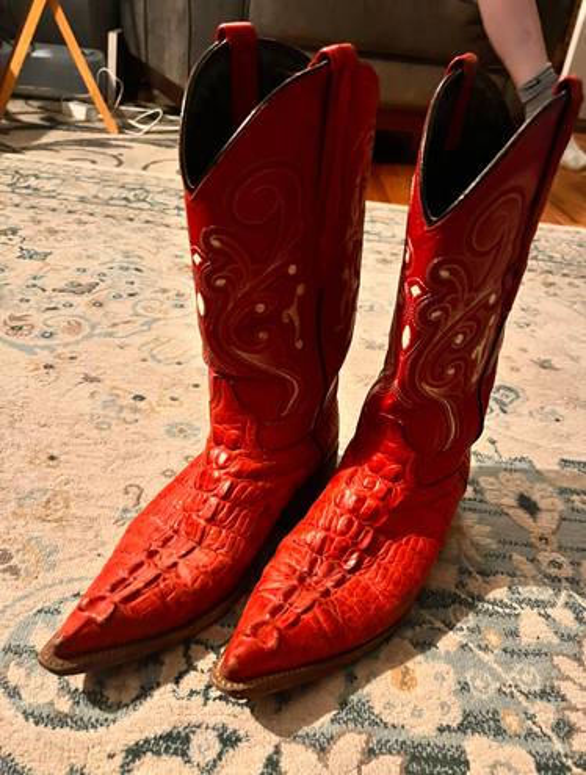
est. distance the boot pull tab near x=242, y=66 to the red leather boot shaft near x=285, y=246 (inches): 5.1
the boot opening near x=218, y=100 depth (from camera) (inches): 28.3
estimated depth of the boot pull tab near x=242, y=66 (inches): 28.3
